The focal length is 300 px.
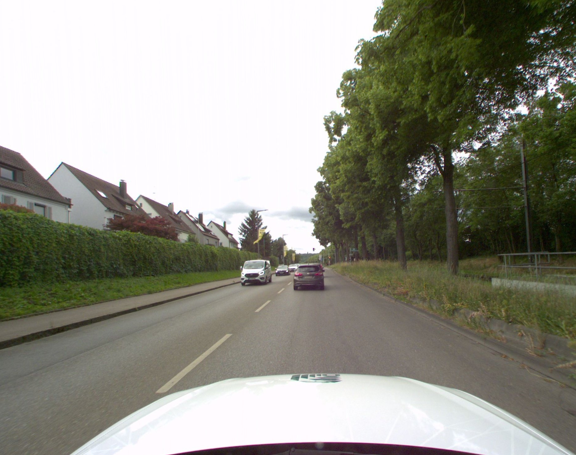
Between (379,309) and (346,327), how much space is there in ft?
9.54

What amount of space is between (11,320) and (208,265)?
23.4 m

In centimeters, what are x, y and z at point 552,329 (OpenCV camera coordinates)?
(408, 153, 418)

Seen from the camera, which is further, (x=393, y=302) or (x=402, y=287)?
(x=402, y=287)

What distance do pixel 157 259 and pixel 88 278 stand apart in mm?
6519

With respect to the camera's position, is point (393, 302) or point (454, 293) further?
point (393, 302)

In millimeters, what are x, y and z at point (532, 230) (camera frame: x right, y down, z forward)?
(23449, 217, 27050)

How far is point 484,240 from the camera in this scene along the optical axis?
118 feet

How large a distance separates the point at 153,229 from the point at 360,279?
2038 centimetres

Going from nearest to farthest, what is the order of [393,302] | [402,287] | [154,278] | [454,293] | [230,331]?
1. [230,331]
2. [454,293]
3. [393,302]
4. [402,287]
5. [154,278]

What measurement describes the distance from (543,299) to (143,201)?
53.7 m

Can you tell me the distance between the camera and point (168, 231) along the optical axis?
1241 inches

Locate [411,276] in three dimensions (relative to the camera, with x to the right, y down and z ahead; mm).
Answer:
(4902, 1911, 11366)

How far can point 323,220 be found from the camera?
3648cm

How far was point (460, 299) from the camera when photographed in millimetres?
7245

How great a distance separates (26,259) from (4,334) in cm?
641

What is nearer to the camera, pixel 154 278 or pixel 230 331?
pixel 230 331

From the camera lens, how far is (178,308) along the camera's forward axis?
11730 millimetres

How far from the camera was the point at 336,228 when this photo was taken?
3427cm

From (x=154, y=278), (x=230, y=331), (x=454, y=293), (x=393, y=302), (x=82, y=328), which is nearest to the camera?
(x=230, y=331)

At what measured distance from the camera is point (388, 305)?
10.1m

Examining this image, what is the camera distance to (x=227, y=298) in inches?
570

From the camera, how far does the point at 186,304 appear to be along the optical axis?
42.7 feet
